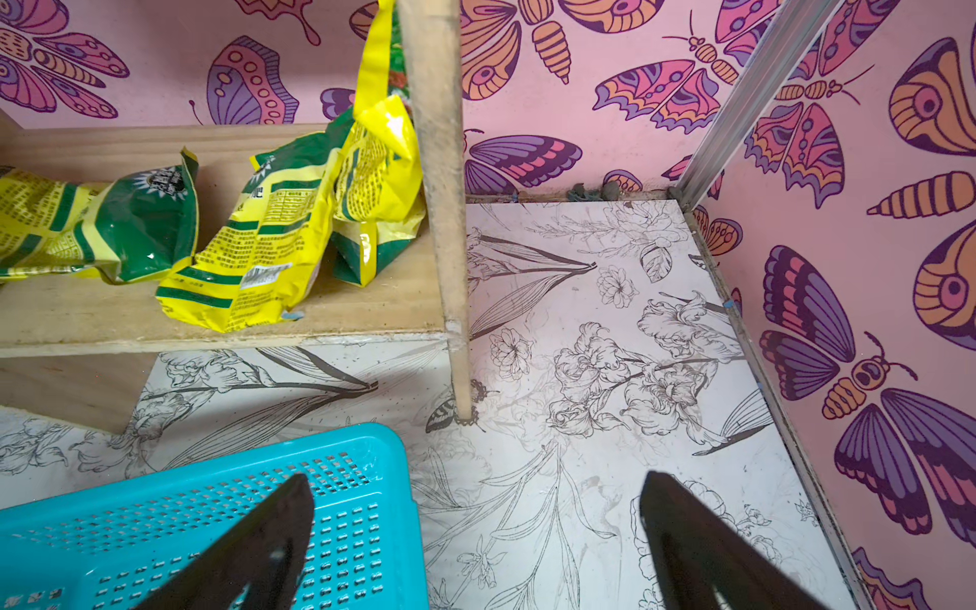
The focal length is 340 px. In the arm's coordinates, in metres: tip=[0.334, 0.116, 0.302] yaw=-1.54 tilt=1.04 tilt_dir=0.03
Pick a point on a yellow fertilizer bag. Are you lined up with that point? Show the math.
Yellow fertilizer bag: pixel (248, 278)
Where the gripper would land, going straight down: (481, 527)
Error right in the image ≈ -0.131 m
Error up in the image ≈ 0.104 m
Image right, in the arm's axes = (cos(yaw), sin(yaw)) = (cos(-1.54), sin(-1.54)) = (0.031, -1.000)
Image up, in the arm's axes = (-sin(yaw), cos(yaw)) = (1.000, 0.031)
Move = error right × image right + error up × image up = -0.131 × (0.031, -1.000) + 0.104 × (1.000, 0.031) = (0.100, 0.134) m
New position = tip + move = (0.334, 0.116) + (0.100, 0.134) = (0.434, 0.250) m
Length of the move = √(0.100² + 0.134²) = 0.167 m
Lined up (within 0.02 m)? 0.167 ≥ 0.02, so no
